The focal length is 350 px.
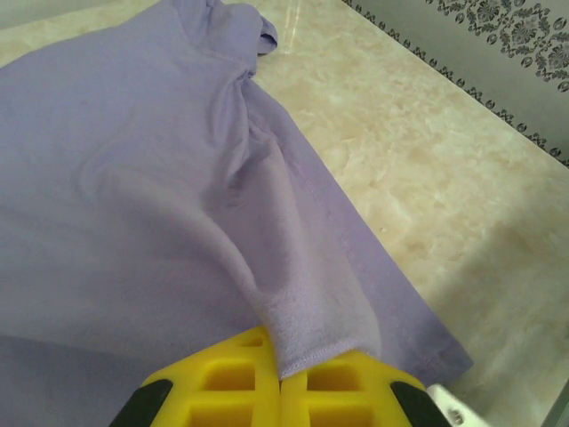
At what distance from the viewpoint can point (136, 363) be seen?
252 millimetres

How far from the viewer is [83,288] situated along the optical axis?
0.904ft

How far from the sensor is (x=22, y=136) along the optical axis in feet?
1.104

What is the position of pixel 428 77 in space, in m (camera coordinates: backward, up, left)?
(-0.513, 0.205, -0.222)

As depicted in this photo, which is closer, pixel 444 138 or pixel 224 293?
pixel 224 293

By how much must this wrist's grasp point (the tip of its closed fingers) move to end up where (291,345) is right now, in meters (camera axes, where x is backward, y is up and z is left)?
(0.017, 0.006, -0.002)

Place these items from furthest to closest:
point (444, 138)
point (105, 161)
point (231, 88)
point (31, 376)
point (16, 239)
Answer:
point (444, 138), point (231, 88), point (105, 161), point (16, 239), point (31, 376)

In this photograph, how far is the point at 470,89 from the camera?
56.7 centimetres

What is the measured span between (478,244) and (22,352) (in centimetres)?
42.5

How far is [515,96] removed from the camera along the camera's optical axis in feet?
1.722

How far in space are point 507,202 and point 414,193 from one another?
0.118m

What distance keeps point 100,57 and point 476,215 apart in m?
0.464

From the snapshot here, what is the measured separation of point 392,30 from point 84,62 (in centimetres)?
50.5

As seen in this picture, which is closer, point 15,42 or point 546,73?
point 15,42

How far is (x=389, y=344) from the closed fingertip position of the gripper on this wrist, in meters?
0.234

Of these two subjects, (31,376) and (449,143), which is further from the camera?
(449,143)

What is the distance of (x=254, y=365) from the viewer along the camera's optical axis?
7.1 cm

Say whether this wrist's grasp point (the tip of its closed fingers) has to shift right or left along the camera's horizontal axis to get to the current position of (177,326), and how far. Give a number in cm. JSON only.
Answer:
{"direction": "left", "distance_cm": 7.8}

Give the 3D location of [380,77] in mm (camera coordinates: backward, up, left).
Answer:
(-496, 198, -145)

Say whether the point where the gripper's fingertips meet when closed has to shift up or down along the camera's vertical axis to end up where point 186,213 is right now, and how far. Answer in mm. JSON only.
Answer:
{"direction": "up", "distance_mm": 36}

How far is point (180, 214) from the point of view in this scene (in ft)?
1.008

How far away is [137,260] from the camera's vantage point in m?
0.294

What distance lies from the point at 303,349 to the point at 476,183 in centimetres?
42.1

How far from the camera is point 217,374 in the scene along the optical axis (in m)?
0.072

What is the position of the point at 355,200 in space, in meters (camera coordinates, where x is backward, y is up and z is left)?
(-0.381, 0.017, -0.083)

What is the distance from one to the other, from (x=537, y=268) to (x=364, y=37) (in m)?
0.402

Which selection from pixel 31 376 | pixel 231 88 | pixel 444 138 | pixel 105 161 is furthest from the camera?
pixel 444 138
